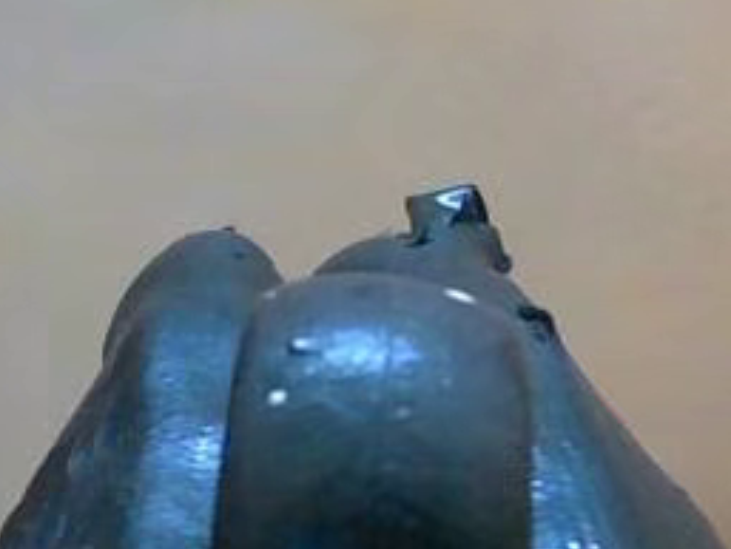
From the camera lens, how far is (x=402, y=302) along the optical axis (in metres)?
0.064

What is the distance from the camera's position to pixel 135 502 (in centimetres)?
6.2

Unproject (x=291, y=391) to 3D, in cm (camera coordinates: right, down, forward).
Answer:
(-0.4, 0.6, 6.0)

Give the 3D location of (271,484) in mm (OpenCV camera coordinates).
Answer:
(-5, 10, 58)

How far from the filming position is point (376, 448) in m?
0.058

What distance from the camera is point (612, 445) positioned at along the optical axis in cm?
7.2

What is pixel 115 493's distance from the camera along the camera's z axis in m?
0.063

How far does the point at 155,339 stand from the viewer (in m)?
0.072

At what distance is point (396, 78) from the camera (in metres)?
0.534

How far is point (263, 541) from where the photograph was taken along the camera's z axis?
0.188 feet

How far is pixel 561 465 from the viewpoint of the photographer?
0.067 meters
